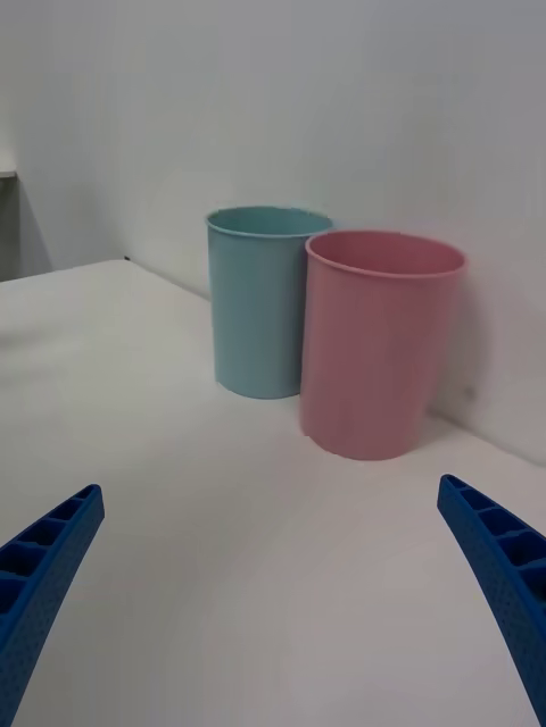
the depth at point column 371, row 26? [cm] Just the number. 49.5
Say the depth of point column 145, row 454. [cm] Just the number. 50.3
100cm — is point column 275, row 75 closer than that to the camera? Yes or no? Yes.
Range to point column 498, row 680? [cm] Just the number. 31.3
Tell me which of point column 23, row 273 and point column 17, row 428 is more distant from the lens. point column 23, row 273
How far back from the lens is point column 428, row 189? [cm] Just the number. 50.8
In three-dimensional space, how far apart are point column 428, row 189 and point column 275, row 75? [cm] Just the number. 28.3
